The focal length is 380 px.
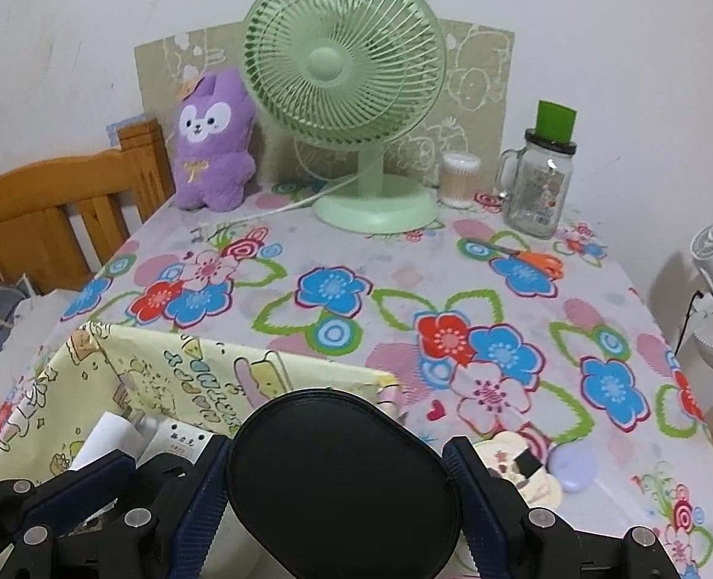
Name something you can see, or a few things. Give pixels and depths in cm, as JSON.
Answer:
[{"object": "purple plush", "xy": [212, 137], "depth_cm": 47.6}, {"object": "cotton swab tub", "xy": [459, 171], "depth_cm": 50.3}, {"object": "floral tablecloth", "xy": [404, 295], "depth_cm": 36.7}, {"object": "green fan", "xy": [343, 70], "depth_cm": 31.2}]

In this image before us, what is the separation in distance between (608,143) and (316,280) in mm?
552

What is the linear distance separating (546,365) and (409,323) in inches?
5.11

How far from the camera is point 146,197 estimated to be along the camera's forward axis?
587 mm

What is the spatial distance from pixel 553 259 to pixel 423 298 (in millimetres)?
208

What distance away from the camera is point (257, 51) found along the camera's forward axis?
1.086ft

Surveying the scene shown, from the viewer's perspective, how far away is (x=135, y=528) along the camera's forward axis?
5.9cm

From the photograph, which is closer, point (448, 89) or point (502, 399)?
point (502, 399)

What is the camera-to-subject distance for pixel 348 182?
482 millimetres

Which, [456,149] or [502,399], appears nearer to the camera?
[502,399]

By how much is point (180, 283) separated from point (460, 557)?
373 mm

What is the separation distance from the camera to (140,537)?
5.7 cm

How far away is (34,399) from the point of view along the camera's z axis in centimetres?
14.5

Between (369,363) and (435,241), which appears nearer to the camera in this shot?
(369,363)

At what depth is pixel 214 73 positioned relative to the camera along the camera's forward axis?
488mm

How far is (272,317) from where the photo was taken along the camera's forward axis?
1.111 ft

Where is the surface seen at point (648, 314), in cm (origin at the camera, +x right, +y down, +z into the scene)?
(36.4, 1.4, 36.2)

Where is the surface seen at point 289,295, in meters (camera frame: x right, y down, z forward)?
(-0.066, 0.005, 0.365)
